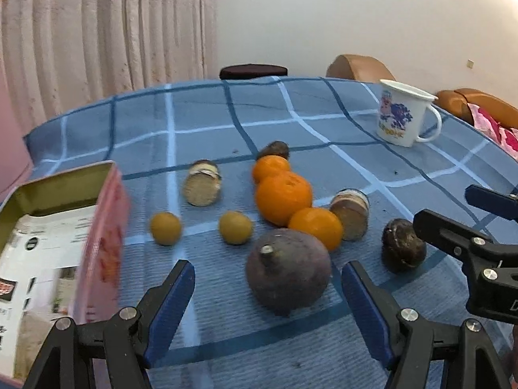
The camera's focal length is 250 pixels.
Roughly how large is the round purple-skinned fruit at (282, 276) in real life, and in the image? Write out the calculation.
Real size ≈ 5.0 cm
Edges: (264, 306), (310, 234)
Size in the image = √((310 − 264)² + (306 − 234)²) = 85 px
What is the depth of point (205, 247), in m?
0.184
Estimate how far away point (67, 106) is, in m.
0.840
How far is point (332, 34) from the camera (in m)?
2.030
